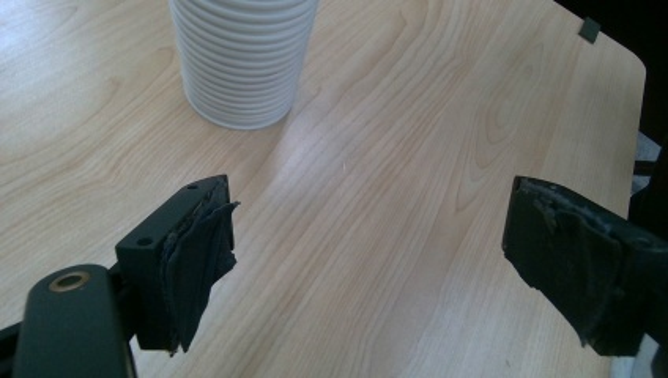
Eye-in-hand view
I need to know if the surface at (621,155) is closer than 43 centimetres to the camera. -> Yes
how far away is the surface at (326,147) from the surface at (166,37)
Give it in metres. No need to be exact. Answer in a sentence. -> Between the surface at (166,37) and the surface at (326,147), the distance is 0.13 metres.
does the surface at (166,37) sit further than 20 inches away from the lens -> No
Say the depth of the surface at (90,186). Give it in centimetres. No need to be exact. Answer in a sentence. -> The distance from the camera to the surface at (90,186) is 18 centimetres.
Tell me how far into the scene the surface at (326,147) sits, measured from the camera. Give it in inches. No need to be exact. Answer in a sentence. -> The surface at (326,147) lies at roughly 9 inches from the camera.
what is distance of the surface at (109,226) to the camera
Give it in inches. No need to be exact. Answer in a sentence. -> The surface at (109,226) appears at a camera distance of 7 inches.
